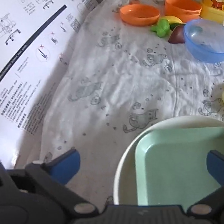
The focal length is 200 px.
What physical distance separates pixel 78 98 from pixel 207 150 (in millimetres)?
193

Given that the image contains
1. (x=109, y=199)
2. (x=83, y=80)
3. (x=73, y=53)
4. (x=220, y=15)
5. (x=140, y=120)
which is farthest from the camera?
(x=220, y=15)

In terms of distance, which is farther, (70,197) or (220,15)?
(220,15)

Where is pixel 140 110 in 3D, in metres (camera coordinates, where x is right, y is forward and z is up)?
(0.039, 0.271, 0.002)

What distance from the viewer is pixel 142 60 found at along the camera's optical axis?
33.7 cm

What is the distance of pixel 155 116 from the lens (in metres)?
0.262

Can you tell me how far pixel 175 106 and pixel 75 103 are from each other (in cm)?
14.4

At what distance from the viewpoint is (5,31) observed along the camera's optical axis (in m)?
0.286

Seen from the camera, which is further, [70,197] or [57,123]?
[57,123]

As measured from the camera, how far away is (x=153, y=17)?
383mm

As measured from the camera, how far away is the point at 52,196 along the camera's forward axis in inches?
2.84

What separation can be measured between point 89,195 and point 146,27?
35.0 centimetres

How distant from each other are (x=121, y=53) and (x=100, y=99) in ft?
0.371

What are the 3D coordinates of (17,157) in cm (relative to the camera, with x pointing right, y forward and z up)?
(-14.0, 26.1, -6.7)

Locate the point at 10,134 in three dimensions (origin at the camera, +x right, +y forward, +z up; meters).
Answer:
(-0.150, 0.264, -0.033)

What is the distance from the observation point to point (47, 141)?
0.254 meters

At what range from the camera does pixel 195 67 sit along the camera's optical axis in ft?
1.040

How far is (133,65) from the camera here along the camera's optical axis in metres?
0.329

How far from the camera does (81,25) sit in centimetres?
47.1

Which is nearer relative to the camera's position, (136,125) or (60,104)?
(136,125)

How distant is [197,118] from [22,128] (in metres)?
0.249

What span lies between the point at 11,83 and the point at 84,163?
169 millimetres

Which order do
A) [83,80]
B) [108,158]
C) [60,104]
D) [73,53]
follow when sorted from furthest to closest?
[73,53]
[83,80]
[60,104]
[108,158]
